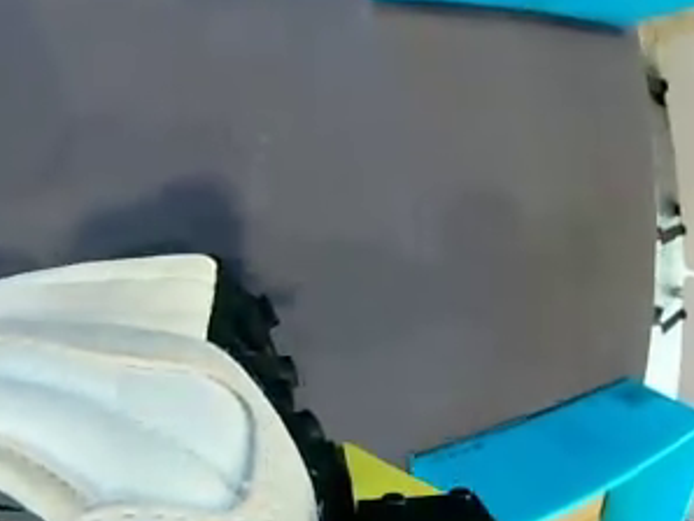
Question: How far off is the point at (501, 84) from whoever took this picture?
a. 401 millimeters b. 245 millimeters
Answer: a

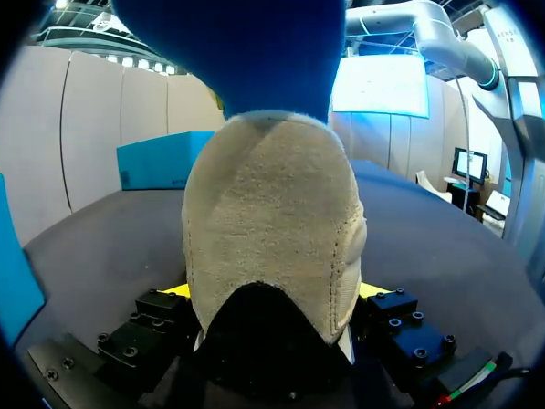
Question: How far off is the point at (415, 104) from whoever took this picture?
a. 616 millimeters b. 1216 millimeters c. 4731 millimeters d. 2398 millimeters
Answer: b

